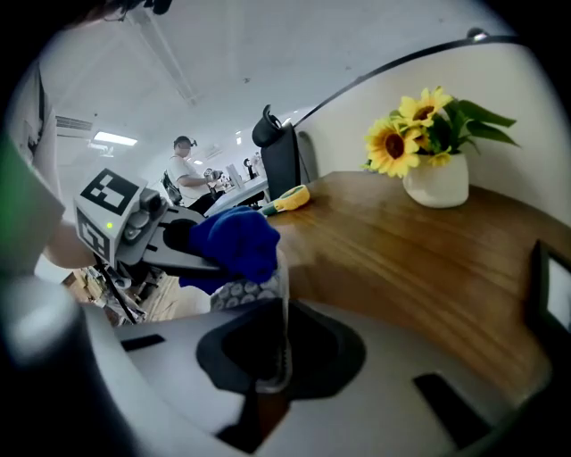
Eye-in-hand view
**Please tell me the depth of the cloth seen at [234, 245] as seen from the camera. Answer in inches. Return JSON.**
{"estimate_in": 5.5}

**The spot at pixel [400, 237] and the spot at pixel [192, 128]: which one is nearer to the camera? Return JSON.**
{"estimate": "spot at pixel [400, 237]"}

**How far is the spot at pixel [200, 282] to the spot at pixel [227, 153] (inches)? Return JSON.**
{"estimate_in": 172.9}

